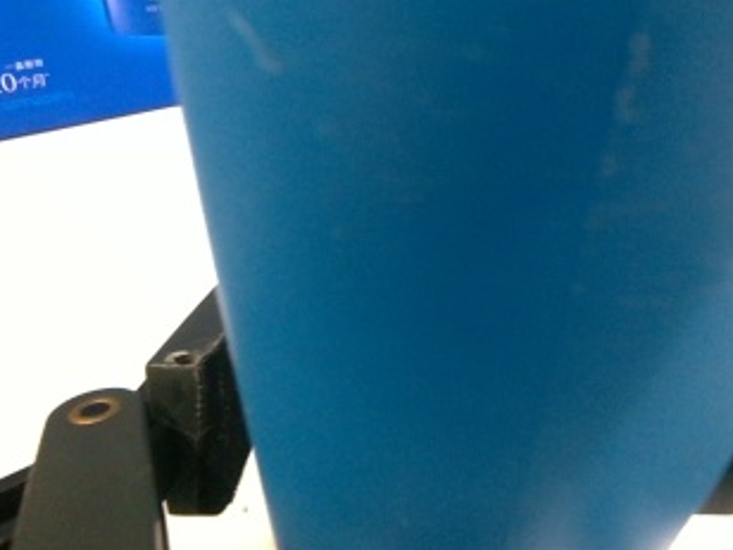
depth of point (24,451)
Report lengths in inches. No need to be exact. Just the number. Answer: 6
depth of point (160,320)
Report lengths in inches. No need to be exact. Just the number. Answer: 7
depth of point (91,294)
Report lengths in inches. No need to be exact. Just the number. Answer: 8
